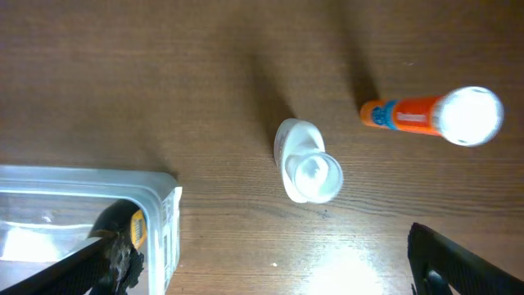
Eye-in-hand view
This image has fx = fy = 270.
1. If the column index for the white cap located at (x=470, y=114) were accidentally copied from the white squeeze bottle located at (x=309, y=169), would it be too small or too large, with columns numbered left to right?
too small
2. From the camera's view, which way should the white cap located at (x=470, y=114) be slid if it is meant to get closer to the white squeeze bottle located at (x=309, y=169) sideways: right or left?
left
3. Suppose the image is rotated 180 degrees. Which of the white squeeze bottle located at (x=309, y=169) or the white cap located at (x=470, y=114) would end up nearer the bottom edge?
the white cap
